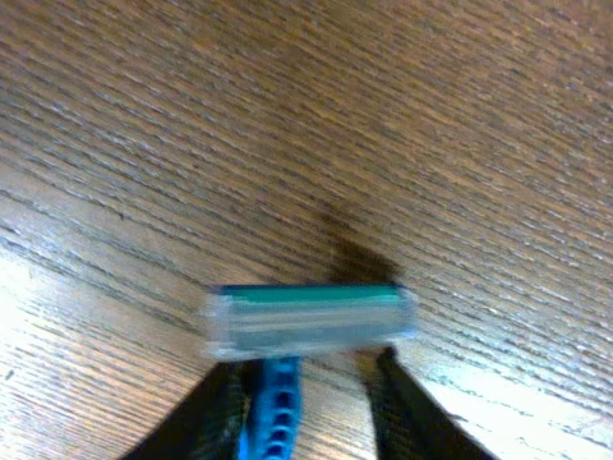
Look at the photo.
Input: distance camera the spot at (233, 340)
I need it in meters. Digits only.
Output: 0.073
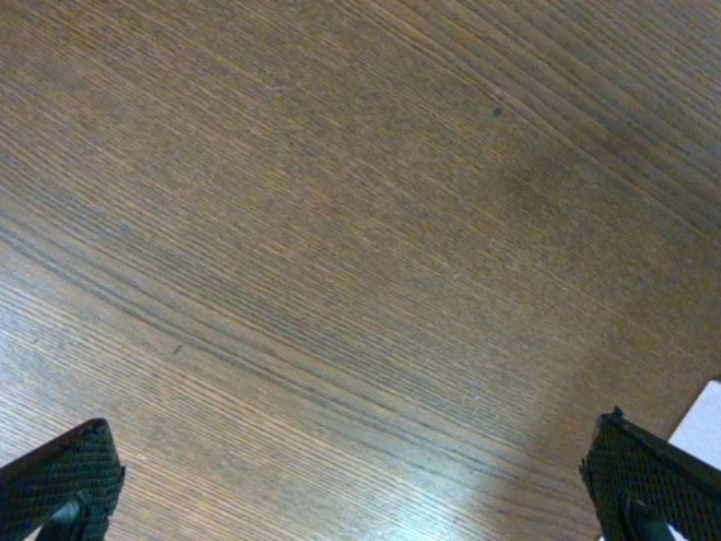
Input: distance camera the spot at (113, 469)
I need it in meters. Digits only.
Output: 0.093
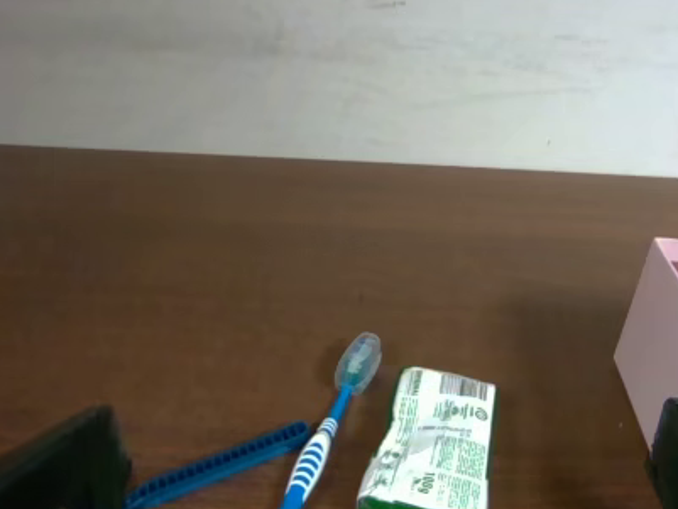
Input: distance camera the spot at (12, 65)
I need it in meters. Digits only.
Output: 0.630
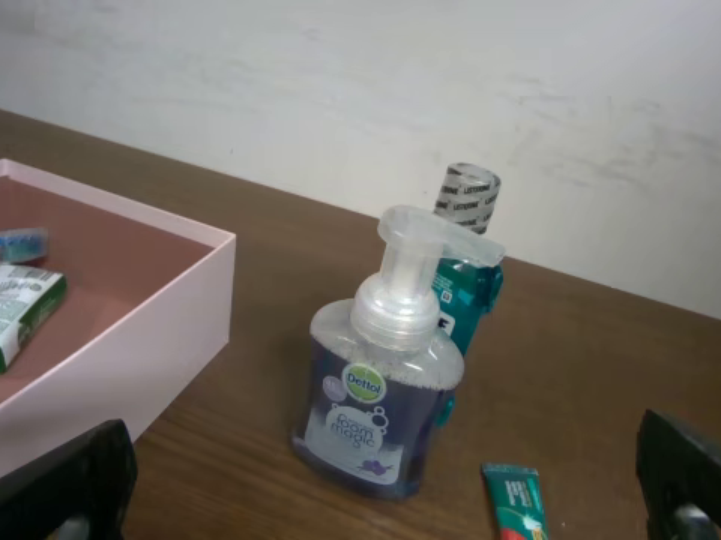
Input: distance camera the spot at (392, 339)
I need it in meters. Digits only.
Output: 0.225
